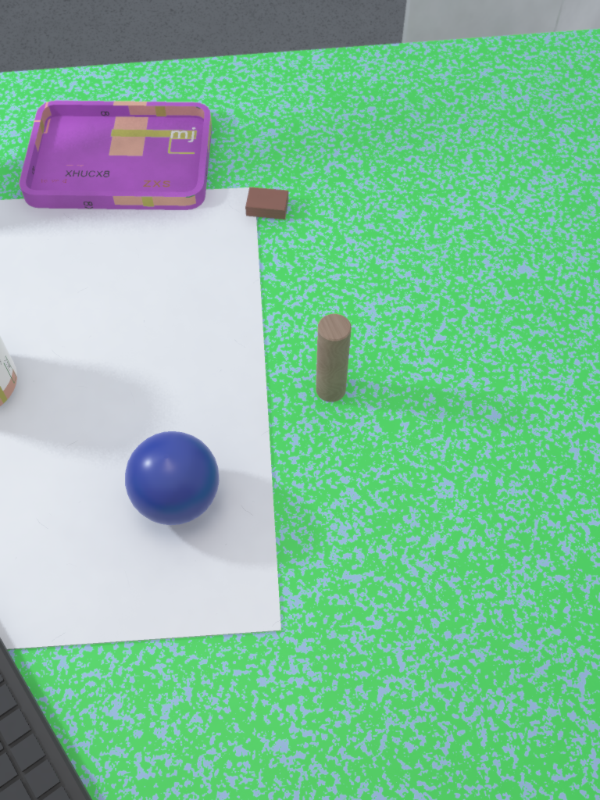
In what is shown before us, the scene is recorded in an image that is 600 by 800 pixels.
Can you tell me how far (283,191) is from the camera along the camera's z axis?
2.640ft

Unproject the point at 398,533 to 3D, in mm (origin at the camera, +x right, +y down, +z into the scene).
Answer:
(72, 98, 649)

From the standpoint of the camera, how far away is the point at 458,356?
72.9 centimetres

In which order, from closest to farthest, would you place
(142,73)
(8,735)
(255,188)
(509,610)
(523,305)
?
1. (8,735)
2. (509,610)
3. (523,305)
4. (255,188)
5. (142,73)

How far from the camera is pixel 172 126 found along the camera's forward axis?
0.862 m

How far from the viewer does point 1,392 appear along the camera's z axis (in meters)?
0.687

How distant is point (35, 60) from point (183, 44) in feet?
1.091

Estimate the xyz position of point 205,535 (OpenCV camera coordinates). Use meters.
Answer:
(-0.069, 0.099, 0.646)

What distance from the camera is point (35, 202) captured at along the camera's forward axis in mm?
805

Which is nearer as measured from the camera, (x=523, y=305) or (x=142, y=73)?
(x=523, y=305)

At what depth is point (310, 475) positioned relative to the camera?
2.208ft

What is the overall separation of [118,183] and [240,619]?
430 mm

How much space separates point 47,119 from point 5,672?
1.758ft

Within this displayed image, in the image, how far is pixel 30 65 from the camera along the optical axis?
6.512 ft

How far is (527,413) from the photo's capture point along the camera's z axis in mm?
701

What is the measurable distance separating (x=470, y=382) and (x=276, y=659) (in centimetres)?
27.0
